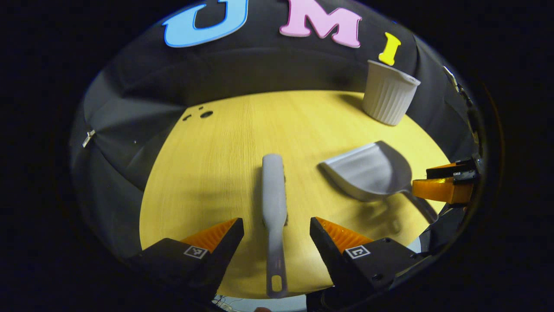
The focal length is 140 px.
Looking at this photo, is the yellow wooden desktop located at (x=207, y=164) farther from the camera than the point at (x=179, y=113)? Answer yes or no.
no
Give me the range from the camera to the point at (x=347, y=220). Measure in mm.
198 millimetres
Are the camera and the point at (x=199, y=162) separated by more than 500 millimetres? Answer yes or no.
no
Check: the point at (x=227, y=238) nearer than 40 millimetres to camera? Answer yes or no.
no
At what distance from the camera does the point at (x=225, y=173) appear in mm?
270 millimetres
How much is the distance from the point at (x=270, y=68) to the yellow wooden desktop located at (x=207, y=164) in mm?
439 millimetres
